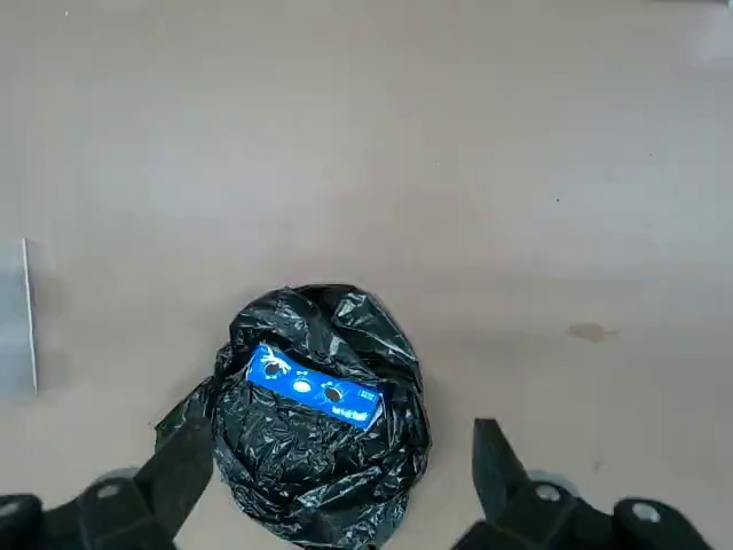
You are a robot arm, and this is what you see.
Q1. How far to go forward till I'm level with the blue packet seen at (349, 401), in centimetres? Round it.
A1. 41

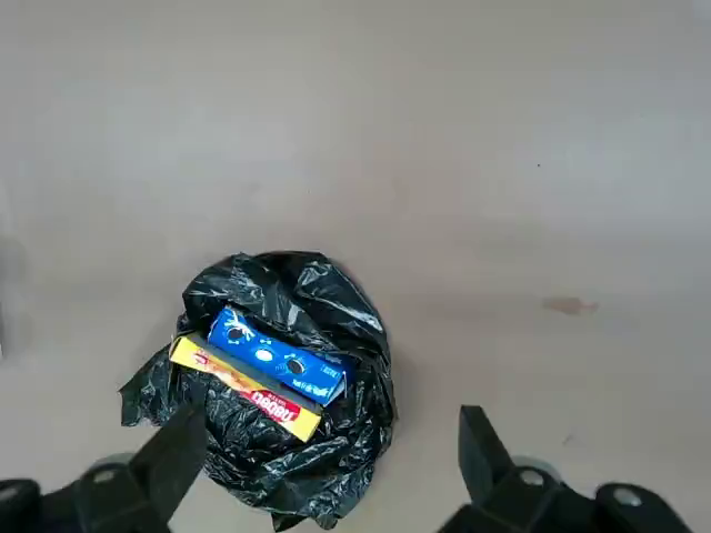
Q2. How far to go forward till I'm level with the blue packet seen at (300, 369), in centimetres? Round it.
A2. 38

